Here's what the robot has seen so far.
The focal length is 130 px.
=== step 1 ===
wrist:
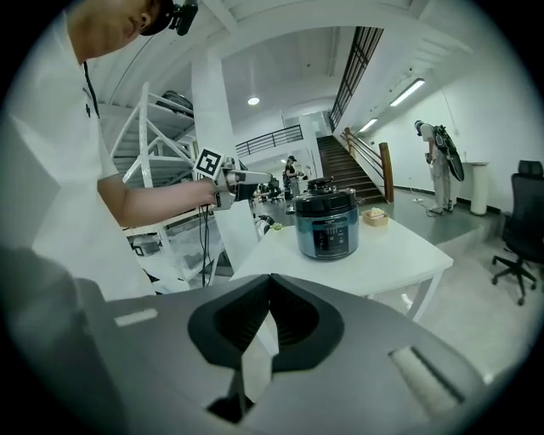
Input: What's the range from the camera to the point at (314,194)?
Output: 449 mm
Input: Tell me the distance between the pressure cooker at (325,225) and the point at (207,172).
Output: 356 mm
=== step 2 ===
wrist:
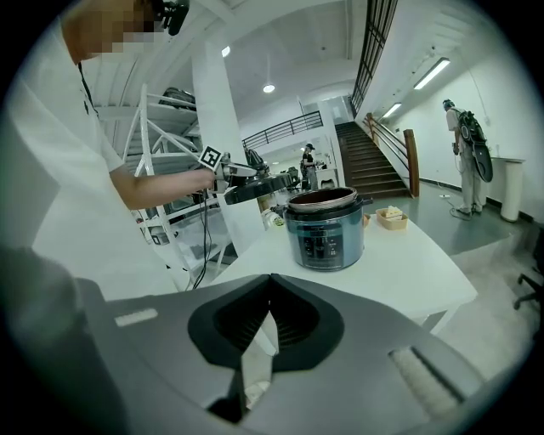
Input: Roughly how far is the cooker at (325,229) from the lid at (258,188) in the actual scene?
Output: 202 mm
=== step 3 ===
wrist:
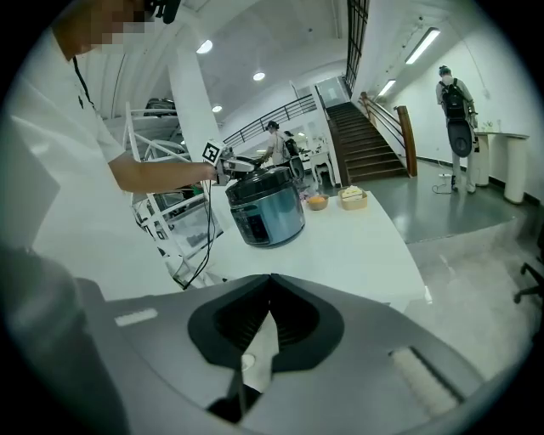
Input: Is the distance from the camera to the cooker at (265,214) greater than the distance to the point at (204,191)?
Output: nope
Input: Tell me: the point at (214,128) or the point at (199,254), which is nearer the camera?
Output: the point at (199,254)
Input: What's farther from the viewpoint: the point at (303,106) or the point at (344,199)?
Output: the point at (303,106)
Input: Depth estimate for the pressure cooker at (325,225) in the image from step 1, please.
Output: 378 mm
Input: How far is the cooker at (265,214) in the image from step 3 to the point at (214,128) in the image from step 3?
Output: 1146 mm
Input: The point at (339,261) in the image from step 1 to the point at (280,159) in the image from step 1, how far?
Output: 7042 mm
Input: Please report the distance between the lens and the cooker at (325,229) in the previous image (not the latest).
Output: 288 mm
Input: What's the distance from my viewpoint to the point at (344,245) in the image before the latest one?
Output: 290 mm
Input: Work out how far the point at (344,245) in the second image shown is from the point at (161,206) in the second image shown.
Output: 956 mm
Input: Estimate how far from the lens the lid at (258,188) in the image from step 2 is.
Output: 346 mm
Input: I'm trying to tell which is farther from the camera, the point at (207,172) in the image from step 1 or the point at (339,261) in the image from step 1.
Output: the point at (339,261) in the image from step 1
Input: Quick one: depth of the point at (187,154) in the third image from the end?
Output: 1006 mm
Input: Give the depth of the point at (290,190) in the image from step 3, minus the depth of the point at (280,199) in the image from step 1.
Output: -5815 mm
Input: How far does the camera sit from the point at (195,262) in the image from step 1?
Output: 911 mm
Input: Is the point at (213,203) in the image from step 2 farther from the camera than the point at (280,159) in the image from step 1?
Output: nope
